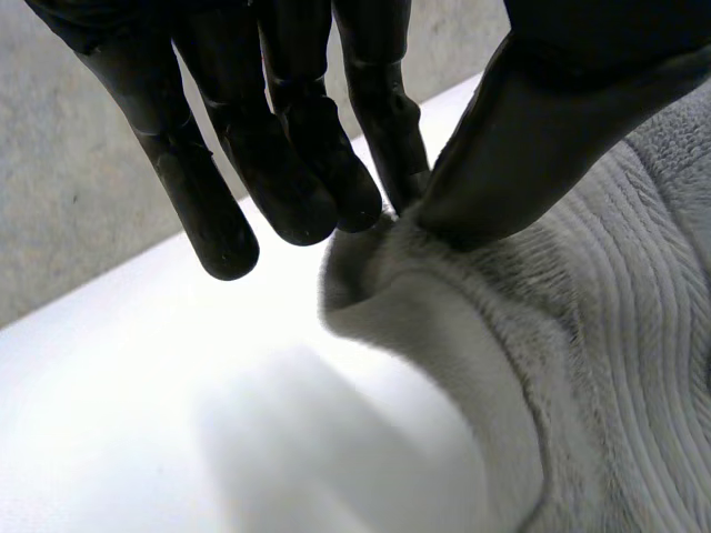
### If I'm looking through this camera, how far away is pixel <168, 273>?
about 534mm

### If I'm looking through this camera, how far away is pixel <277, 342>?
about 394mm

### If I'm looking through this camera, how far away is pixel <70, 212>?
about 535mm

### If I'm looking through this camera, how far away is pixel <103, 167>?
about 538mm

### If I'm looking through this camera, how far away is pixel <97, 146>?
about 527mm

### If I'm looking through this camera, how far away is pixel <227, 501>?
about 296mm

